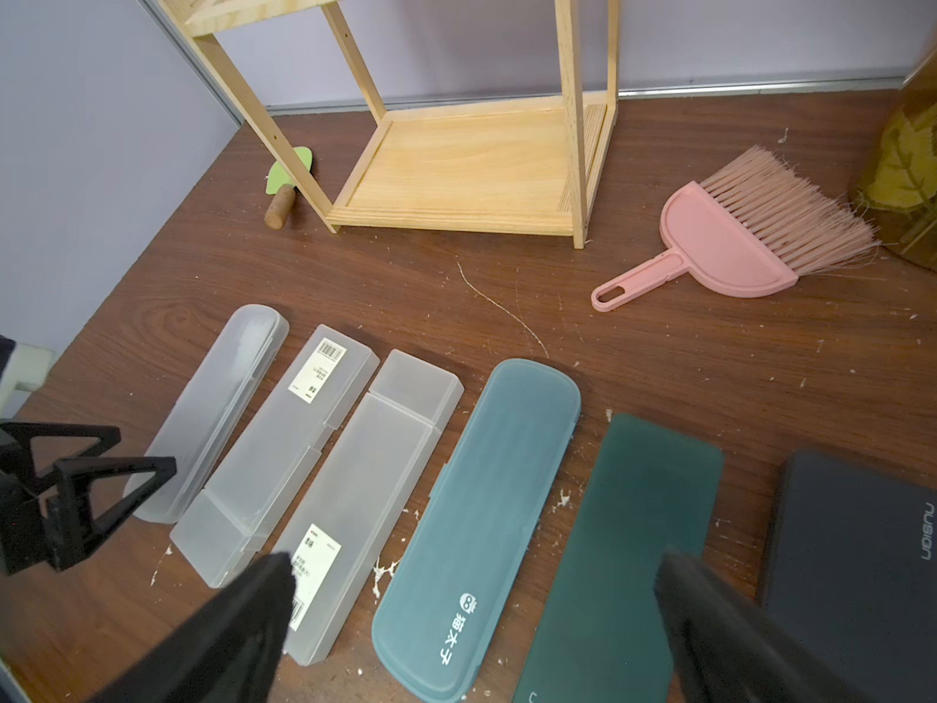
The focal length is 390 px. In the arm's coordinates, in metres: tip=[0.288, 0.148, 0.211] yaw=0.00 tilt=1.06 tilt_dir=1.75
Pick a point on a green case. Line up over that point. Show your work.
Green case: pixel (639, 517)
Where the gripper would land: (549, 607)
Offset right in the image: about 0.061 m
Offset up in the image: about 0.044 m
Image right, in the arm's axes = (cos(yaw), sin(yaw)) = (cos(0.00), sin(0.00)) = (1.000, 0.000)
Image up, in the arm's axes = (-sin(yaw), cos(yaw)) = (0.000, 1.000)
Move = offset right * image right + offset up * image up = 0.061 * (1.000, 0.000) + 0.044 * (0.000, 1.000) = (0.061, 0.044) m
New position = tip + move = (0.288, 0.148) + (0.061, 0.044) = (0.349, 0.192) m
Length of the move = sqrt(0.061^2 + 0.044^2) = 0.075 m
Lined up before moving (within 0.02 m)? 0.075 >= 0.02, so no
